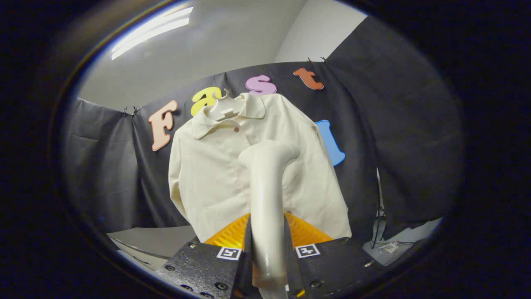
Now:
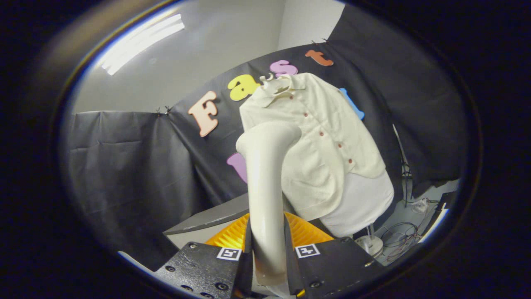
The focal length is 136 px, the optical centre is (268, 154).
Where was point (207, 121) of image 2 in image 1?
[161, 134]
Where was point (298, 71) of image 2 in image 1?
[275, 91]
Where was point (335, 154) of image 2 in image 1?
hidden
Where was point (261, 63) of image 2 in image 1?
[239, 76]
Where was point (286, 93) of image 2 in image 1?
[232, 122]
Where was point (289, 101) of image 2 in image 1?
[232, 135]
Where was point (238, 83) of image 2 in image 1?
[204, 96]
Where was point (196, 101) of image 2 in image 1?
[158, 109]
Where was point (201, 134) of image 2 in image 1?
[153, 148]
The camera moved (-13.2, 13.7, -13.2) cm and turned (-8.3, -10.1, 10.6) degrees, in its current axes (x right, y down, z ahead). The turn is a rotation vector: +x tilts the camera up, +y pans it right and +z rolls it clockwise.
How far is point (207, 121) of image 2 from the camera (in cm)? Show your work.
Match in image 1: (161, 134)
Lens distortion: too large to triangulate
Estimated depth ≈ 84.5 cm
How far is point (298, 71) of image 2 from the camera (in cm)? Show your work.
Match in image 1: (275, 91)
Lens distortion: too large to triangulate
Estimated depth ≈ 82.9 cm
